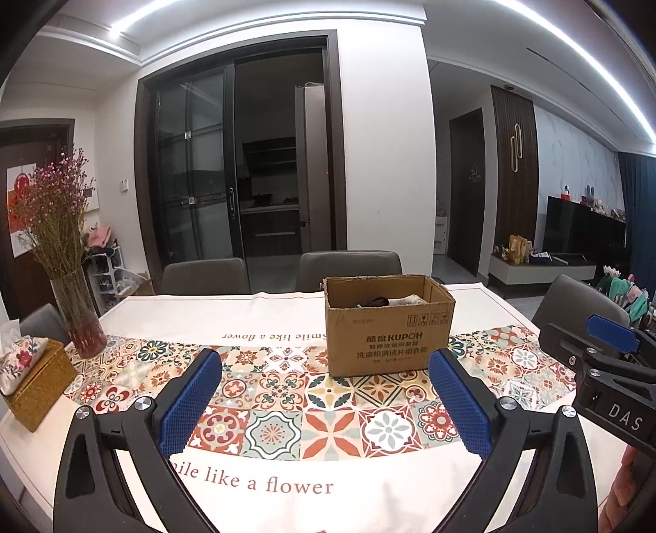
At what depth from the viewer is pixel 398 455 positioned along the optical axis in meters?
0.288

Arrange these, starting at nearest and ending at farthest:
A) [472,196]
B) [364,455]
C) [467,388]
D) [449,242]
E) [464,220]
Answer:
[467,388] < [364,455] < [472,196] < [464,220] < [449,242]

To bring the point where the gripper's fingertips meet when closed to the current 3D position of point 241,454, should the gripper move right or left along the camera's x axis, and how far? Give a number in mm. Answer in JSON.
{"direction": "left", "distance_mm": 126}

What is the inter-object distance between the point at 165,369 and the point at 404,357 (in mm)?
521

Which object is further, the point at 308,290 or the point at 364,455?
the point at 308,290

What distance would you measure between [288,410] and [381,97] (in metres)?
1.652

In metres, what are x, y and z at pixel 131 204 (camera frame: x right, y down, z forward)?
(-1.520, -0.585, 1.484)

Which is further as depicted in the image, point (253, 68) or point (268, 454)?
point (253, 68)

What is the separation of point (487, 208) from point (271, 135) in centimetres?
304.6

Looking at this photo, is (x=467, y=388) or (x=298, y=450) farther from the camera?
(x=298, y=450)

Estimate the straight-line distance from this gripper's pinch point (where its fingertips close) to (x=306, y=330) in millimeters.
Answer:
510

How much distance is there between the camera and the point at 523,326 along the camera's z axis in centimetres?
54.5

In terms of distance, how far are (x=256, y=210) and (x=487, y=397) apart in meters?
3.616

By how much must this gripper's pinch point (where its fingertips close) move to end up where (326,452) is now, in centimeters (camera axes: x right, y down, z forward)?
(0.3, 21.8, 17.6)

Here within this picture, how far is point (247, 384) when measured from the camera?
44.6cm

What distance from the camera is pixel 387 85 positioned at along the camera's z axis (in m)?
1.207

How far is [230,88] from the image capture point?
1.294m

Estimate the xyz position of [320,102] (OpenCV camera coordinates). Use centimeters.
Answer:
(-3.5, -120.1, 141.1)

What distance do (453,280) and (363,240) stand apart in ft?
5.654

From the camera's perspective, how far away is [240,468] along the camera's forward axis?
273 mm

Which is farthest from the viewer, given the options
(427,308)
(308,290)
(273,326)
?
(308,290)

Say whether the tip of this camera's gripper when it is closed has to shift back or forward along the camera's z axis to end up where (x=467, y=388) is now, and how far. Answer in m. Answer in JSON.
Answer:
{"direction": "back", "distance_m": 0.053}

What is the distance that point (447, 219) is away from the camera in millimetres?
3456

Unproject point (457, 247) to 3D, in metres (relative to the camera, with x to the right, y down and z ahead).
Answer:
(1.918, -0.455, 3.273)

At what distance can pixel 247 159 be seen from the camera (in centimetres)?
335.8

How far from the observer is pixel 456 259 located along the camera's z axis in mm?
3329

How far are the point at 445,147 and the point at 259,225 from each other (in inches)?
120.58
